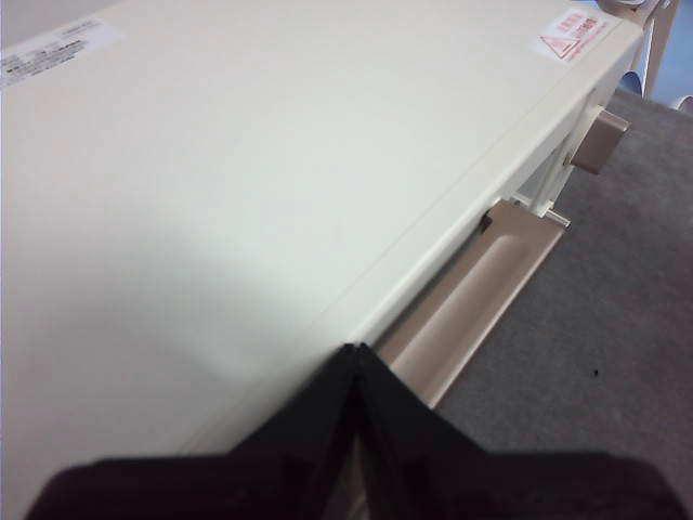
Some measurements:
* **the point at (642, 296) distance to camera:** 40.2 centimetres
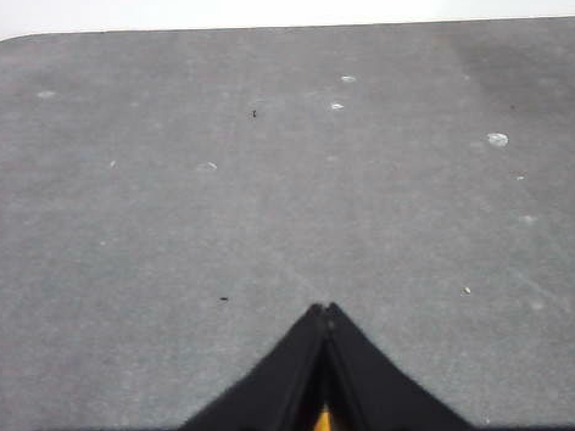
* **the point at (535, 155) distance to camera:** 41.3 centimetres
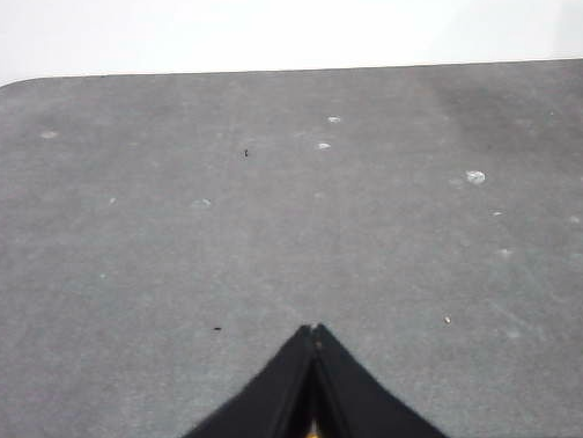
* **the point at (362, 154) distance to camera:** 49.6 centimetres
